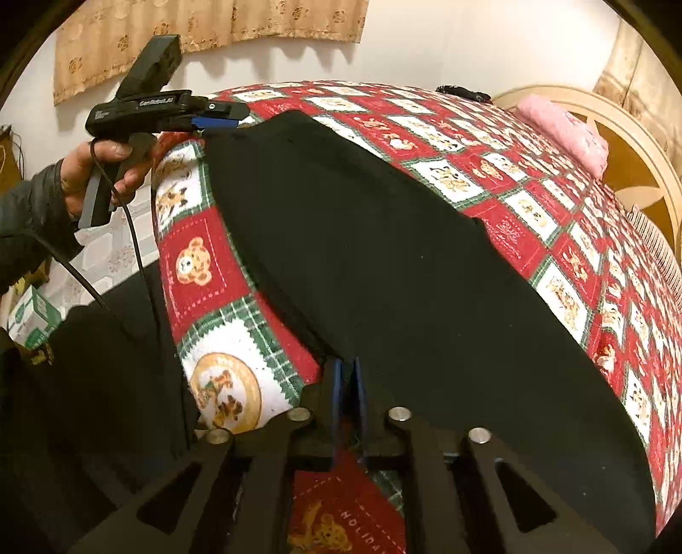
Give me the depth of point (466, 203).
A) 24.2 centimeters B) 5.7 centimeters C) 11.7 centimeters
A
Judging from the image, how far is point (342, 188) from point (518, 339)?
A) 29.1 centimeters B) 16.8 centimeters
B
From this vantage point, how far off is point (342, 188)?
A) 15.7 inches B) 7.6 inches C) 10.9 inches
B
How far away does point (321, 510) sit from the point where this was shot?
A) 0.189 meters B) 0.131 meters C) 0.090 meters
C
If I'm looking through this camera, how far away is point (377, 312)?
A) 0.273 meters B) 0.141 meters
B
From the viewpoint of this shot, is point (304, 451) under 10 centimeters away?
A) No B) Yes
B
